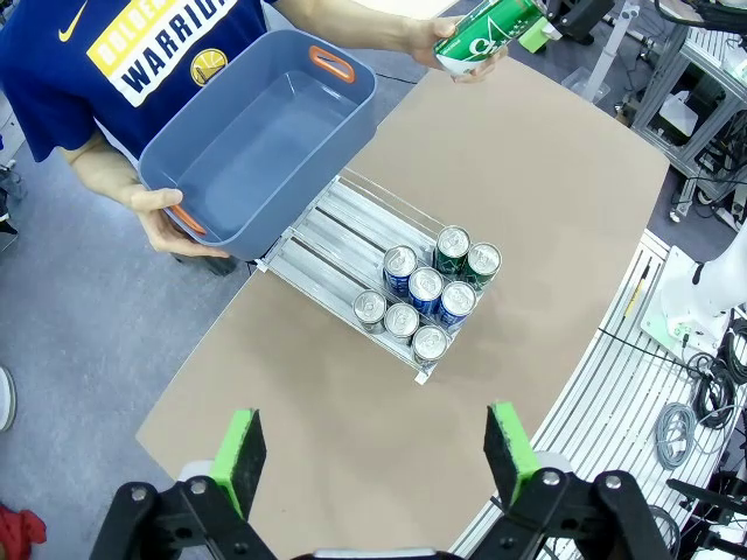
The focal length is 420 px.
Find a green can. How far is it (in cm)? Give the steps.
Location: (452, 244)
Opposite edges: (435, 248), (466, 254)
Size in the image = sqrt((466 - 435)^2 + (254 - 248)^2) = 32 px
True size ≈ 4.8 cm
Distance from the camera = focal length * true size / size in the image = 420 * 4.8 / 32 = 63.0 cm
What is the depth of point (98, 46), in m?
0.407
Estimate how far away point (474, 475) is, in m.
0.662
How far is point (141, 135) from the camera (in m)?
0.573
